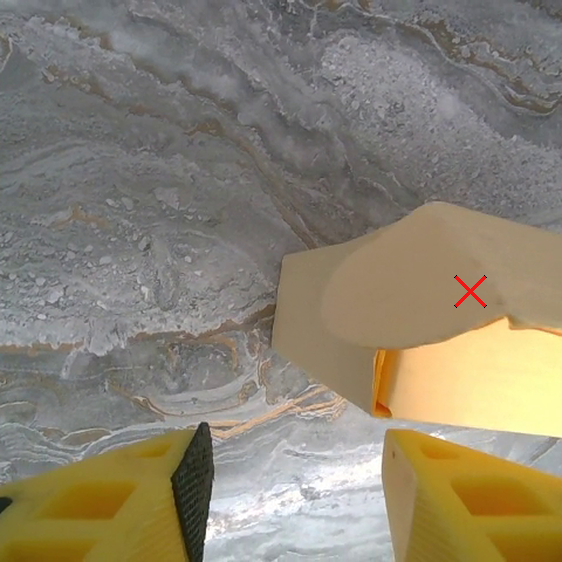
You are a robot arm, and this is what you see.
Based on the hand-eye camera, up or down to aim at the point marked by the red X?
Seen from the hand camera, aiming at the point marked by the red X calls for a shift up.
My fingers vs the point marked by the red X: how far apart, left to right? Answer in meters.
For the fingers to line up with the point marked by the red X, the hand should shift 0.031 meters right.
